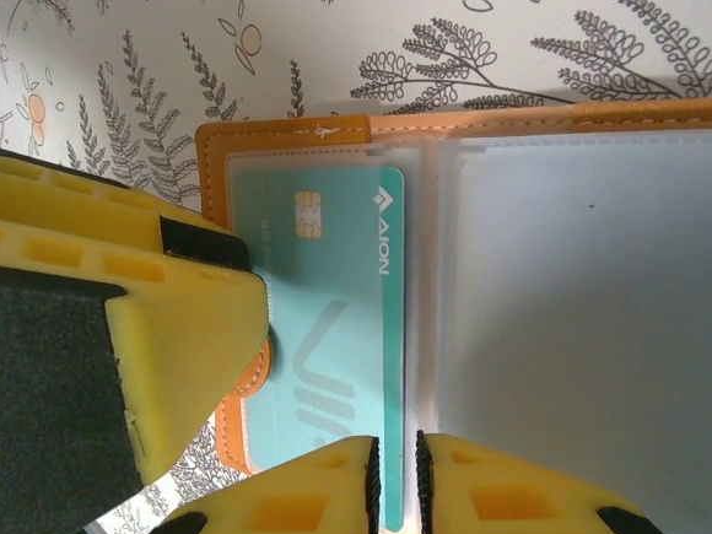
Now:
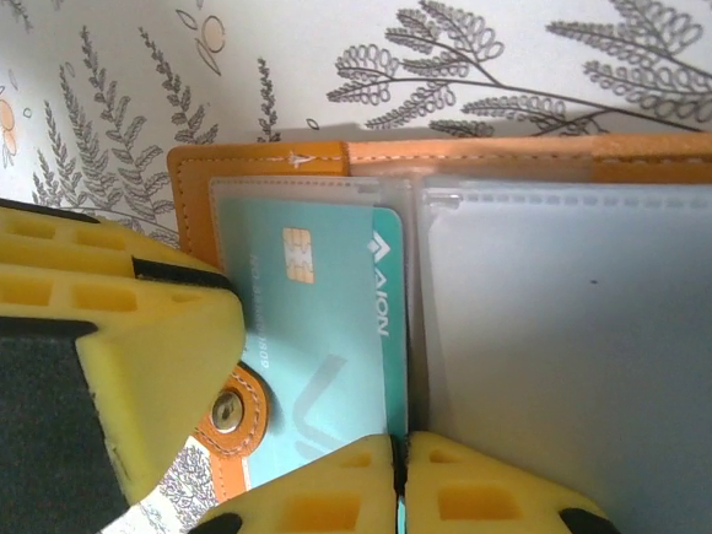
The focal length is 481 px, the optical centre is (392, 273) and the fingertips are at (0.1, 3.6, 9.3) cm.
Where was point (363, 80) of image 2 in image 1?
[382, 80]
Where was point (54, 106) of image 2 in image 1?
[89, 100]
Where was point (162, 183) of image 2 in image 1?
[191, 169]
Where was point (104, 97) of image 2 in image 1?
[141, 93]
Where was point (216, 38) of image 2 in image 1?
[253, 43]
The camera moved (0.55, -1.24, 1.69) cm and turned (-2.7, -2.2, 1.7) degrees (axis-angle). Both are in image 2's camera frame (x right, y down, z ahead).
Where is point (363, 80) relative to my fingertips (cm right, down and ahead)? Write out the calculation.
Match in image 1: (382, 80)
Lens distortion: small
With the camera's turn undone = (382, 80) rotated by (2.7, 2.2, -1.7) degrees = (394, 53)
Parallax in x = 394 − 363 = 31 px
Pixels from centre = 394 − 392 = 2 px
Depth = (focal length × move right − pixels from centre × move ahead) / parallax = (481 × 0.55 − 2 × 1.69) / 31 = (264.55 − 3.38) / 31 = 261.17 / 31 = 8.4 cm
Right of the camera = (x − centre x) × depth / focal length = (363 − 392) × 8.4 / 481 = -0.5 cm
Down from the camera = (y − centre y) × depth / focal length = (80 − 273) × 8.4 / 481 = -3.4 cm
Offset = (right, down, depth) − fingertips = (-0.5, -3.4, 8.4) − (0.1, 3.6, 9.3) = (-0.6, -7.0, -0.9) cm
If I closed now, would that point be between the fingertips? no
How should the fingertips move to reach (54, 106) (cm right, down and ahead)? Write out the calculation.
Match in image 1: (89, 100)
Lens distortion: small
With the camera's turn undone = (89, 100) rotated by (2.7, 2.2, -1.7) degrees = (104, 87)
Parallax in x = 104 − 54 = 50 px
Pixels from centre = 104 − 392 = -288 px
Depth = (focal length × move right − pixels from centre × move ahead) / parallax = (481 × 0.55 − (-288) × 1.69) / 50 = (264.55 − (-486.72)) / 50 = 751.27 / 50 = 15.0 cm
Right of the camera ≈ -10.7 cm
Down from the camera ≈ -5.3 cm
Offset = (right, down, depth) − fingertips = (-10.7, -5.3, 15.0) − (0.1, 3.6, 9.3) = (-10.8, -8.9, 5.7) cm
If I closed now, would that point be between the fingertips? no
